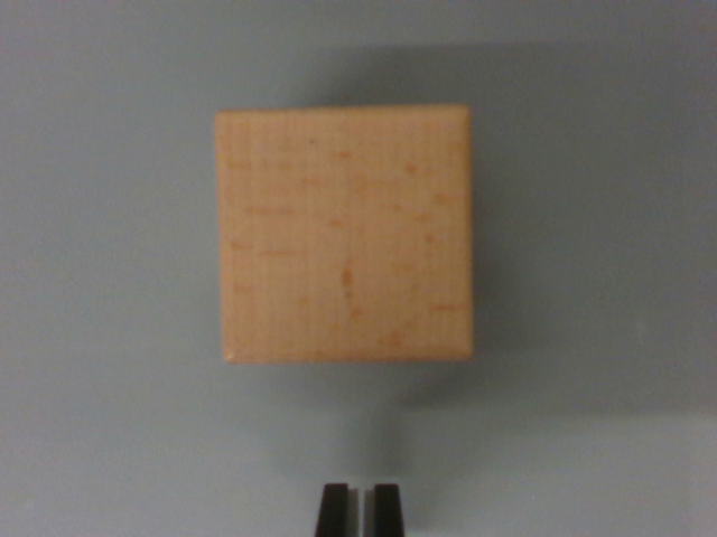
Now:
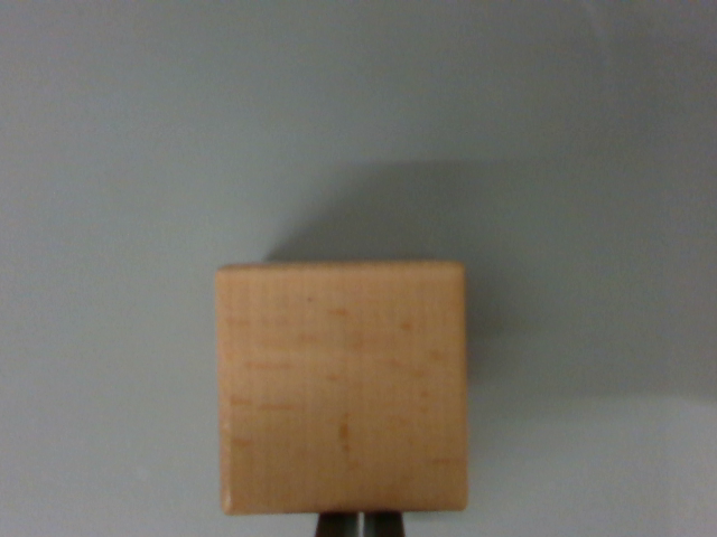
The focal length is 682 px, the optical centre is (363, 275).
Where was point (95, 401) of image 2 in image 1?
[91, 124]
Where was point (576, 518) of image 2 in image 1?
[578, 243]
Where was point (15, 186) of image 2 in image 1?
out of view
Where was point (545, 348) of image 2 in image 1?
[548, 68]
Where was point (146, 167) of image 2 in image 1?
out of view
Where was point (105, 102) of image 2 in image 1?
out of view
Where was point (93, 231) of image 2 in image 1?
out of view
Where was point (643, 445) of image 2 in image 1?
[647, 168]
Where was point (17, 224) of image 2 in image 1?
out of view
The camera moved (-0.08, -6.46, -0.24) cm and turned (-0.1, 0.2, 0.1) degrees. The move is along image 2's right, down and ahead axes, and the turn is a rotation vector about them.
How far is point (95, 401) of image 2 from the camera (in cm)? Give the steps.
Match in image 1: (91, 124)
Lens distortion: small
With the camera's turn undone = (91, 124) rotated by (0.1, -0.2, -0.1) degrees = (88, 123)
Parallax in y = 123 - 401 = -278 px
Pixels from centre = 123 - 275 = -152 px
Depth = (focal length · move down - pixels from centre · move ahead) / parallax = (682 · (-6.46) - (-152) · (-0.24)) / (-278) = (-4405.72 - 36.48) / (-278) = -4442.2 / (-278) = 16.0 cm
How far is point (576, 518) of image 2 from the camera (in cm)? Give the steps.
Match in image 1: (578, 243)
Lens distortion: small
With the camera's turn undone = (578, 243) rotated by (0.1, -0.2, -0.1) degrees = (575, 241)
Parallax in y = 241 - 518 = -277 px
Pixels from centre = 241 - 275 = -34 px
Depth = (focal length · move down - pixels from centre · move ahead) / parallax = (682 · (-6.46) - (-34) · (-0.24)) / (-277) = (-4405.72 - 8.16) / (-277) = -4413.88 / (-277) = 15.9 cm
